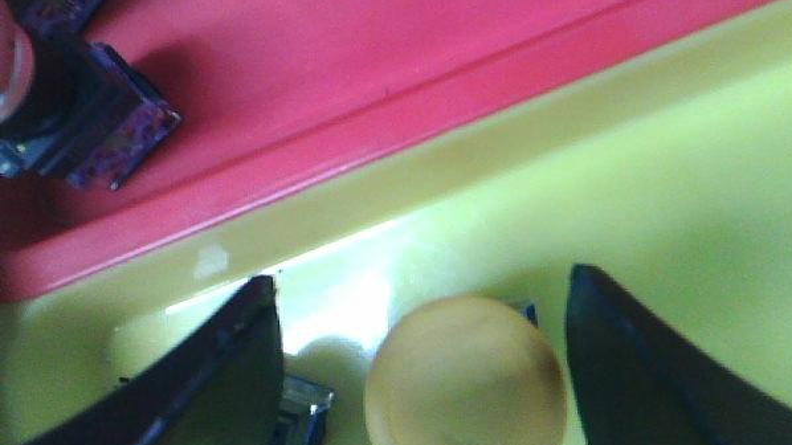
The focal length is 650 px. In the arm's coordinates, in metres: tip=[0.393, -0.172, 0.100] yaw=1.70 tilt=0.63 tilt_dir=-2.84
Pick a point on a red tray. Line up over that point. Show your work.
Red tray: at (334, 1)
Where the gripper would land: (442, 320)
Offset right in the picture ~ -0.042 m
Offset up in the picture ~ 0.104 m
Picture right, in the arm's axes = (cos(yaw), sin(yaw)) = (cos(1.70), sin(1.70)) = (-0.129, 0.992)
Picture up, in the arm's axes = (-sin(yaw), cos(yaw)) = (-0.992, -0.129)
Move = offset right * picture right + offset up * picture up = -0.042 * (-0.129, 0.992) + 0.104 * (-0.992, -0.129) = (-0.098, -0.055) m
New position = tip + move = (0.393, -0.172) + (-0.098, -0.055) = (0.295, -0.227) m
Length of the move = sqrt((-0.098)**2 + (-0.055)**2) = 0.112 m
Lined up before moving (within 0.02 m)? 0.112 >= 0.02, so no
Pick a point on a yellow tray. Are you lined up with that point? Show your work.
Yellow tray: at (684, 170)
Where the gripper would land: (442, 320)
Offset right in the picture ~ 0.066 m
Offset up in the picture ~ 0.043 m
Picture right, in the arm's axes = (cos(yaw), sin(yaw)) = (cos(1.70), sin(1.70)) = (-0.129, 0.992)
Picture up, in the arm's axes = (-sin(yaw), cos(yaw)) = (-0.992, -0.129)
Move = offset right * picture right + offset up * picture up = 0.066 * (-0.129, 0.992) + 0.043 * (-0.992, -0.129) = (-0.051, 0.060) m
New position = tip + move = (0.393, -0.172) + (-0.051, 0.060) = (0.342, -0.112) m
Length of the move = sqrt((-0.051)**2 + 0.060**2) = 0.079 m
Lined up (within 0.02 m)? 0.079 >= 0.02, so no
